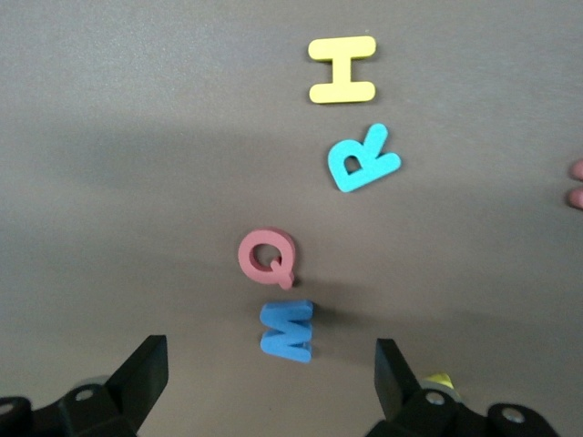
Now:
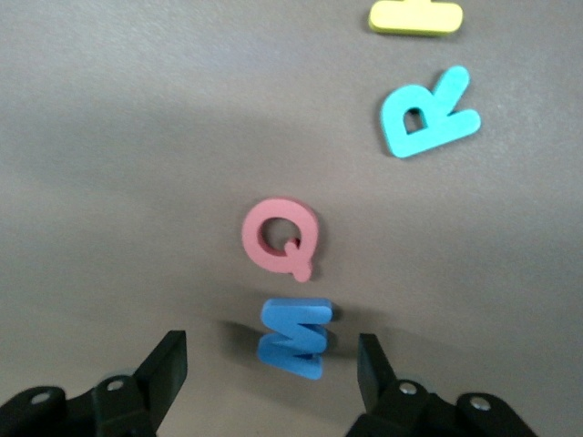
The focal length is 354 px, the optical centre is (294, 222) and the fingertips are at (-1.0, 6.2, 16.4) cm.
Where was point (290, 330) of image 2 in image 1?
[282, 326]
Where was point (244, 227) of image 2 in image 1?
[239, 252]
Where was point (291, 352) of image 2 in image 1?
[285, 342]
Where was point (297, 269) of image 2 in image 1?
[282, 280]
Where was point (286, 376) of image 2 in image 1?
[283, 360]
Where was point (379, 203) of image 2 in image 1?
[337, 225]
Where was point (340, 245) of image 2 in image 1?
[312, 258]
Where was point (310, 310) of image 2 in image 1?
[296, 310]
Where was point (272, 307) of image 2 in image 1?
[268, 309]
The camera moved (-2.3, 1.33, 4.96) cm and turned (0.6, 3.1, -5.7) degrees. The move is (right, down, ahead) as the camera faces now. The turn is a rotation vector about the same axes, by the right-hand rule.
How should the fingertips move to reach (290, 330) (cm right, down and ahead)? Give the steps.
Match in image 1: (282, 326)
Lens distortion: small
Without the rotation = (282, 326) rotated by (-0.6, -3.1, 5.7) degrees = (252, 328)
Shift in x = 252 − 290 = -38 px
Pixels from centre = 252 − 294 = -42 px
Depth = (focal length × move right − pixels from centre × move ahead) ÷ shift = (354 × (-2.3) − (-42) × 4.96) ÷ (-38) = (-814.2 − (-208.32)) ÷ (-38) = -605.88 ÷ (-38) = 15.9 cm
Right of the camera = (x − centre x) × depth ÷ focal length = (290 − 294) × 15.9 ÷ 354 = -0.2 cm
Down from the camera = (y − centre y) × depth ÷ focal length = (330 − 222) × 15.9 ÷ 354 = 4.9 cm
Offset = (right, down, depth) − fingertips = (-0.2, 4.9, 15.9) − (-1.0, 6.2, 16.4) = (0.8, -1.3, -0.5) cm
If I closed now, would that point be between the fingertips? maybe
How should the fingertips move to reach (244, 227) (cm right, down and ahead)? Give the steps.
Match in image 1: (239, 252)
Lens distortion: small
Without the rotation = (239, 252) rotated by (-0.6, -3.1, 5.7) degrees = (216, 249)
Shift in x = 216 − 244 = -28 px
Pixels from centre = 216 − 294 = -78 px
Depth = (focal length × move right − pixels from centre × move ahead) ÷ shift = (354 × (-2.3) − (-78) × 4.96) ÷ (-28) = (-814.2 − (-386.88)) ÷ (-28) = -427.32 ÷ (-28) = 15.3 cm
Right of the camera = (x − centre x) × depth ÷ focal length = (244 − 294) × 15.3 ÷ 354 = -2.2 cm
Down from the camera = (y − centre y) × depth ÷ focal length = (227 − 222) × 15.3 ÷ 354 = 0.2 cm
Offset = (right, down, depth) − fingertips = (-2.2, 0.2, 15.3) − (-1.0, 6.2, 16.4) = (-1.2, -6.0, -1.1) cm
If I closed now, would that point be between the fingertips? no
